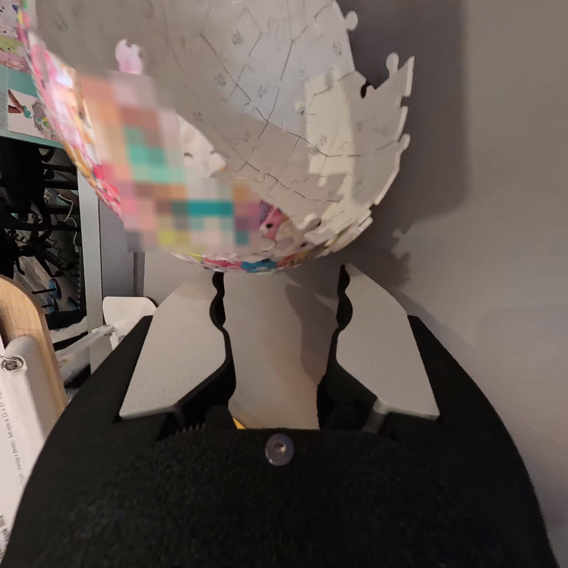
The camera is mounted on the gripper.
**Need depth of the surface at (201, 108) from the camera. (in centimeters)**
About 11.7 cm

**If I drew a straight line from the surface at (401, 87) to the surface at (9, 442), how long would it be in centimeters?**
About 35.1 cm

**Is the surface at (267, 562) further away from the camera than the surface at (95, 211)?**
Nope

**Need depth of the surface at (401, 87) from the camera. (in centimeters)**
About 10.0 cm

**Okay, the surface at (9, 442) versus the surface at (384, 129): which one's closer to the camera?**
The surface at (384, 129)

**What's the camera depth reading for the surface at (376, 112) in centimeters?**
About 11.0 cm

